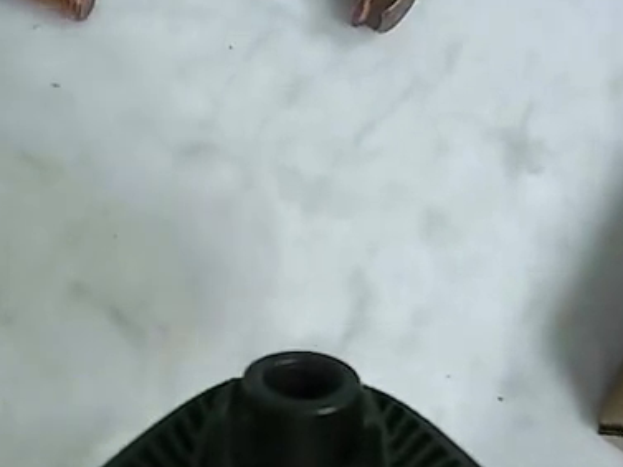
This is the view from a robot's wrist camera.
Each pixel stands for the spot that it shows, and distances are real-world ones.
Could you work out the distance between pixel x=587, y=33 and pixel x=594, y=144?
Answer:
3.0 centimetres
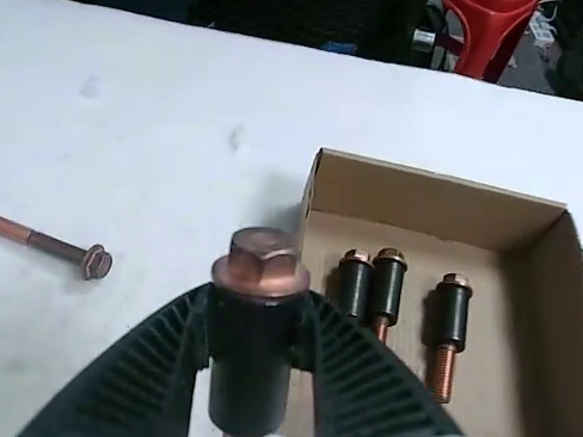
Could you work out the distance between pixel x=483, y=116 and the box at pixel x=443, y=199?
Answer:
13.6 centimetres
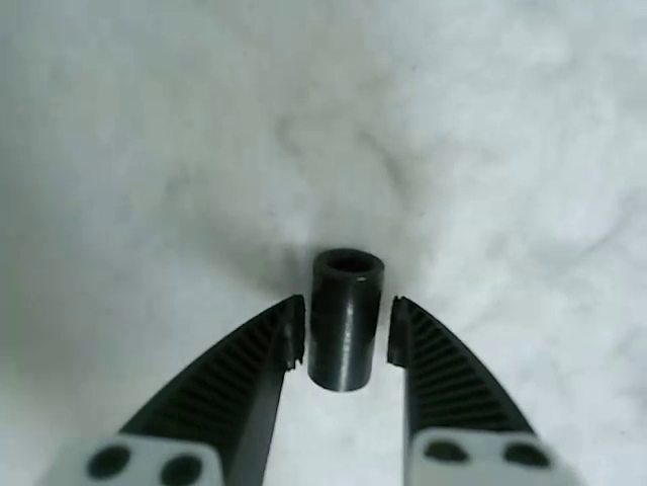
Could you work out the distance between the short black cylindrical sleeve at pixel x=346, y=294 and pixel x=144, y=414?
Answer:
5.7 centimetres
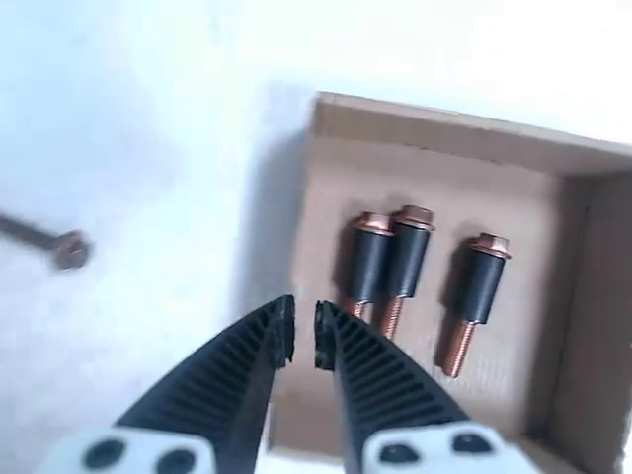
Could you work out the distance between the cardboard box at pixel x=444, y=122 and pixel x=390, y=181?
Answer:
5.1 centimetres
